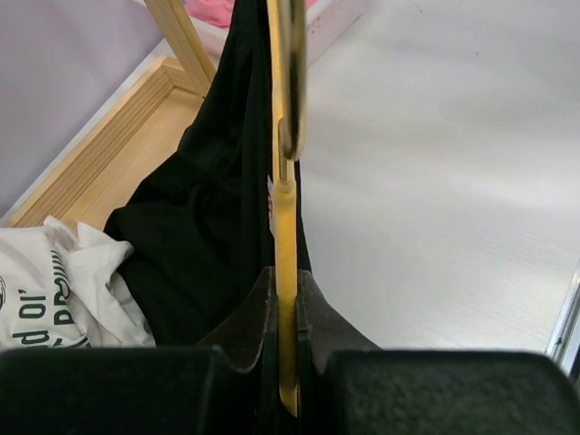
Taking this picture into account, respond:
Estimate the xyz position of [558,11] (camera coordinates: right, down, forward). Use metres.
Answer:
(0.355, -0.272, 0.523)

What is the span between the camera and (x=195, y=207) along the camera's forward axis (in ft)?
1.409

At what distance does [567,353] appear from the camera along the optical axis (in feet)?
1.097

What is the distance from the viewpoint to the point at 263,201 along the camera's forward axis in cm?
26.2

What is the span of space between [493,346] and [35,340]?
414 millimetres

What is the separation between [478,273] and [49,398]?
0.412m

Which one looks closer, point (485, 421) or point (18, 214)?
point (485, 421)

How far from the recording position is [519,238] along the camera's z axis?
15.48 inches

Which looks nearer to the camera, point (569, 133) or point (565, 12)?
point (569, 133)

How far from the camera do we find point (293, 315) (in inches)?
3.97

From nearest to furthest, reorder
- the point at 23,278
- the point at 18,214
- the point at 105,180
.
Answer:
the point at 23,278
the point at 18,214
the point at 105,180

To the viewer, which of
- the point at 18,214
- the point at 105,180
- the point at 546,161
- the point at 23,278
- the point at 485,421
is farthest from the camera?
the point at 105,180

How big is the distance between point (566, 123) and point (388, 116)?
0.651 feet

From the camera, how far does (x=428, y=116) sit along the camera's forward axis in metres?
0.493

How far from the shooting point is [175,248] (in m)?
0.417

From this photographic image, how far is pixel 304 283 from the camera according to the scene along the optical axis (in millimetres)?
125

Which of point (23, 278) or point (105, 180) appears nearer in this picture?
point (23, 278)

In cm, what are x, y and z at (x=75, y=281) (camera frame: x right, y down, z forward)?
(-21.1, 6.3, 39.0)

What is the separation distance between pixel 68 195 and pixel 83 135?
0.138 metres

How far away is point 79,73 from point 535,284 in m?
0.682

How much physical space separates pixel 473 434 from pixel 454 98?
20.95 inches

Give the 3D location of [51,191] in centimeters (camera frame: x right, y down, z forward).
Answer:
(-32.0, -3.5, 53.6)

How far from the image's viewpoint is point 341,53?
587mm
